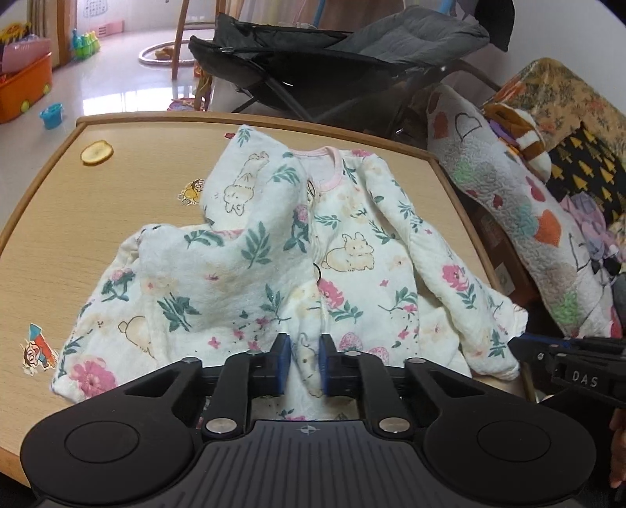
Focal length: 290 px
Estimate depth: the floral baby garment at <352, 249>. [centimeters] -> About 23.3 cm
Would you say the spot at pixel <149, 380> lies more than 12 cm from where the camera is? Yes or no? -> No
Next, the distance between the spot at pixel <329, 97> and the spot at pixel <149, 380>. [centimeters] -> About 79.2 cm
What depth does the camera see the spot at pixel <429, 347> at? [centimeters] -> About 18.1 cm
